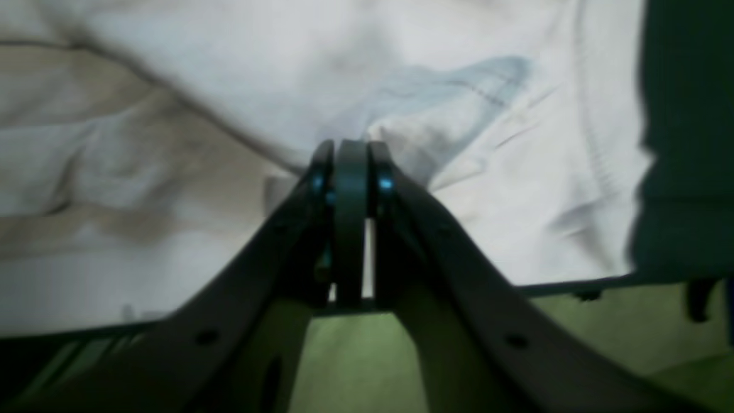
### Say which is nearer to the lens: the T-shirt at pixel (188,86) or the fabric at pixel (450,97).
Should be the T-shirt.

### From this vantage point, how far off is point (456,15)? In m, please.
Maybe 0.172 m.

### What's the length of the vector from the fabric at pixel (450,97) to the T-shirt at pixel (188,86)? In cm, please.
About 11.4 cm, straight-line.

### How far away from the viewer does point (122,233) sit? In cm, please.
Close to 17.4 cm.

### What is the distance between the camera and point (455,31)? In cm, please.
17.4 cm, roughly.

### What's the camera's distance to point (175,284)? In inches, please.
The camera is 7.4 in from point (175,284).

